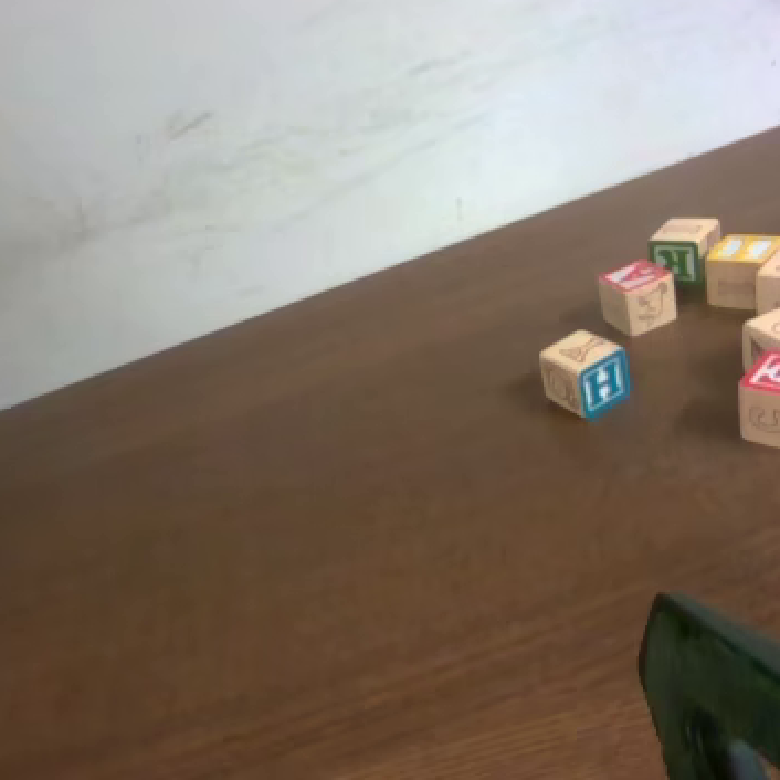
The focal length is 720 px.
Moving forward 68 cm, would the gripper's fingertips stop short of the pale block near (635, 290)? no
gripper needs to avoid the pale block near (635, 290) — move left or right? left
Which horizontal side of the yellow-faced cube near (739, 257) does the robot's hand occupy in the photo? left
